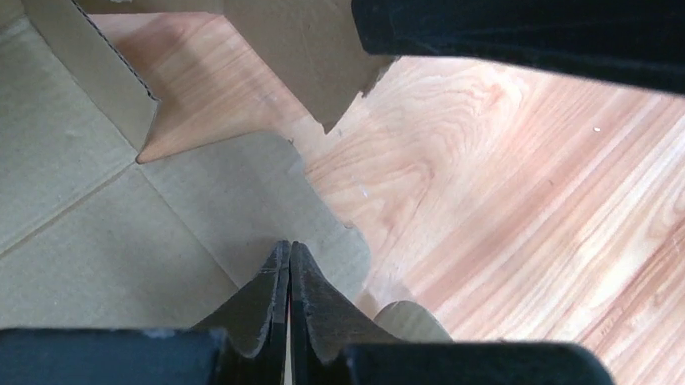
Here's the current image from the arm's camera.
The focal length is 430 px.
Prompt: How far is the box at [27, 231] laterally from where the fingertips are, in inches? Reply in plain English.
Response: Measured sideways from the fingers, the position of the box at [27, 231] is 3.3 inches to the left.

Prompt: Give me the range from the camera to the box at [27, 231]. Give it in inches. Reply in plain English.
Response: The image puts the box at [27, 231] at a depth of 5.4 inches.

